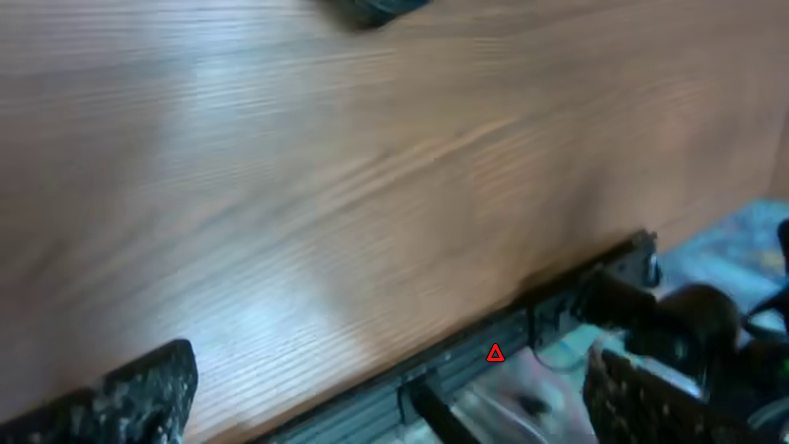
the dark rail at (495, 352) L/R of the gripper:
right
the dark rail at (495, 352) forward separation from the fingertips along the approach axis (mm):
260
